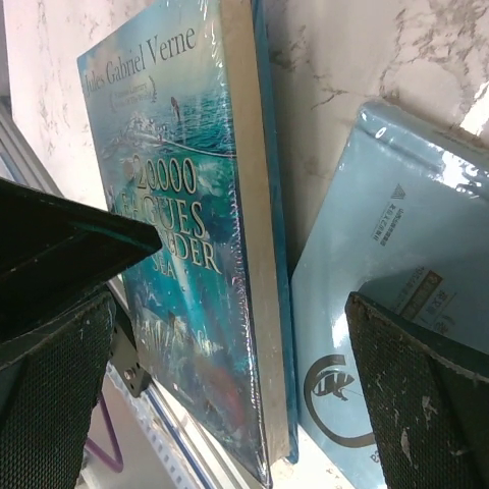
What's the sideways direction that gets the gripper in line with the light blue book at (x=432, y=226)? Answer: Right
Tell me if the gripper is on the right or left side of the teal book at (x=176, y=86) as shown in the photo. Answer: Right
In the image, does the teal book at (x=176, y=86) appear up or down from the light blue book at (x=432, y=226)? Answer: Up
